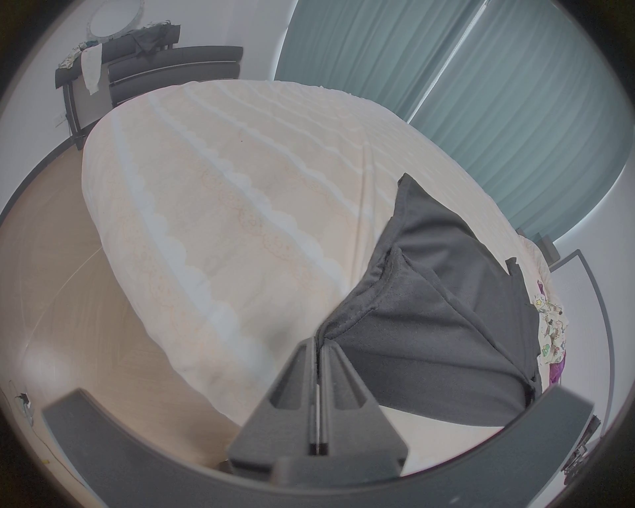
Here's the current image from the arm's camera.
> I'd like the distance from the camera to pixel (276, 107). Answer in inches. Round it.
11 inches.
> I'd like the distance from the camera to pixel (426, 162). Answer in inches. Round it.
17 inches.
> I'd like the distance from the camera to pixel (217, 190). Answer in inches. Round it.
5 inches.
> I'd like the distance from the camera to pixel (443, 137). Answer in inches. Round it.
41 inches.
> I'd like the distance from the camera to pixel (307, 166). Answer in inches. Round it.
7 inches.
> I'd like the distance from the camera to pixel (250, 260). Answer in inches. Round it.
4 inches.
